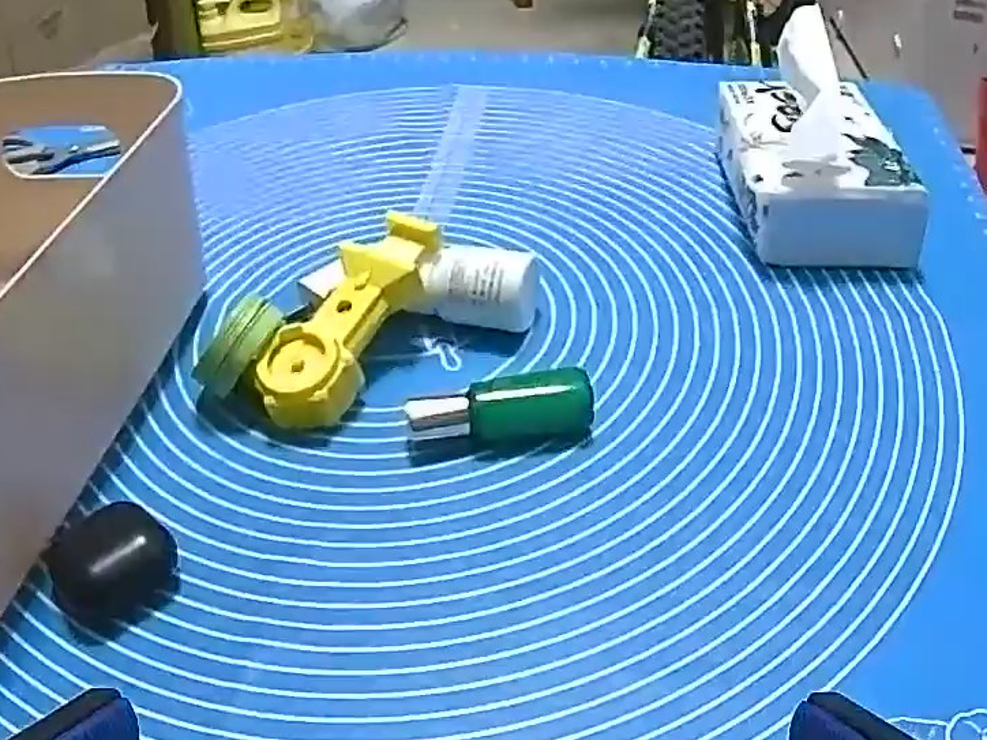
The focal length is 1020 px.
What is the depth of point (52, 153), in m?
0.614
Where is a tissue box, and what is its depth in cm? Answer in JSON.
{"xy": [852, 201], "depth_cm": 47.8}
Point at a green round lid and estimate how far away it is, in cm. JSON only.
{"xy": [247, 330], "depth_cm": 42.0}
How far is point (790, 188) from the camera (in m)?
0.479
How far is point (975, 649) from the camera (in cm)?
33.7
